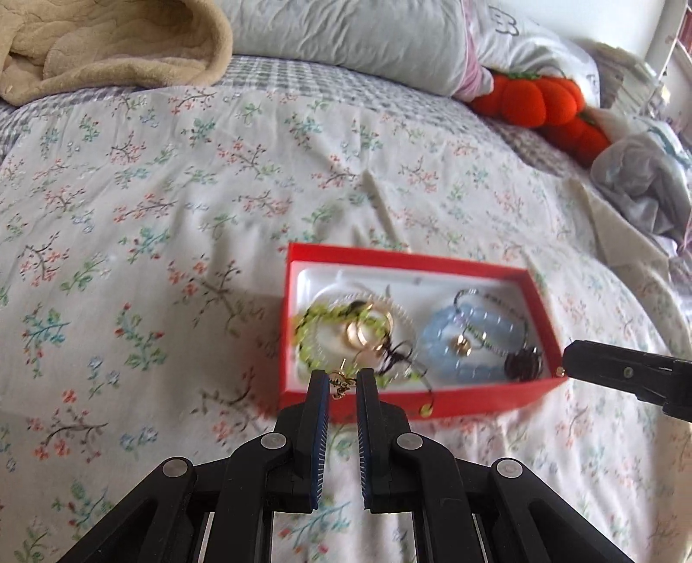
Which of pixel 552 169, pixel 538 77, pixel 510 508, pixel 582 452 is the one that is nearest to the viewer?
pixel 510 508

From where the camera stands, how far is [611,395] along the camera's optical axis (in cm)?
23.9

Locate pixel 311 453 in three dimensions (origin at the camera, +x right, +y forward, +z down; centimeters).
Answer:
(-0.9, 7.5, 4.2)

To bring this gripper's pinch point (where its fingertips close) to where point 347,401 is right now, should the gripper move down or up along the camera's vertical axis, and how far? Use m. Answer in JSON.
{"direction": "down", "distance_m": 0.021}

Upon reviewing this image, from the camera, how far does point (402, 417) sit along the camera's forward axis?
0.315 ft

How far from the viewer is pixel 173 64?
310 mm

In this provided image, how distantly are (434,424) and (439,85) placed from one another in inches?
27.33

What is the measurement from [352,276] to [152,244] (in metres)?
0.16

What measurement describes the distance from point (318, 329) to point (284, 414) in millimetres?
80

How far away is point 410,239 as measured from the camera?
292 mm

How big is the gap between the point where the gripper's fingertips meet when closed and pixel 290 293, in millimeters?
66

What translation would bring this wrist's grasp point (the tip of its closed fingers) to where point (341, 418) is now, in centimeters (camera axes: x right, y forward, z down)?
(-0.3, 4.4, 3.8)

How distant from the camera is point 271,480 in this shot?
0.07 m

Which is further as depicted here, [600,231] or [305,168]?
[600,231]

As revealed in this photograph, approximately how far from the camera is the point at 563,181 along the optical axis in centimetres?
47.0

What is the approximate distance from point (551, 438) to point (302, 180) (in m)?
0.36

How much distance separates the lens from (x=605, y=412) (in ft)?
0.73

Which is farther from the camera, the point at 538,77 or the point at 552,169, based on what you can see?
the point at 538,77

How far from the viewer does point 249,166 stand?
0.34 metres

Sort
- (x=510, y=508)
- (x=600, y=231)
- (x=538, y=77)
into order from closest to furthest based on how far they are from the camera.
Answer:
(x=510, y=508), (x=600, y=231), (x=538, y=77)

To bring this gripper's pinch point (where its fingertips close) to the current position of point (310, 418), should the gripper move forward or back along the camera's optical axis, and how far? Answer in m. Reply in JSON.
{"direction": "back", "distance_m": 0.039}

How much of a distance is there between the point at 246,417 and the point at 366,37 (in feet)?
2.24

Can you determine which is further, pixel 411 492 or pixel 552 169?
pixel 552 169

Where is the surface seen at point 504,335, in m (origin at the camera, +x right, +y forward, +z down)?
(0.108, 0.198, 0.030)

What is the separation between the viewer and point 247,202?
0.952ft

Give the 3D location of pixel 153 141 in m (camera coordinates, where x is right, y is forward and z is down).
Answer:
(-0.247, 0.318, -0.191)

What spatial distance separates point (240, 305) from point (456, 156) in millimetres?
370
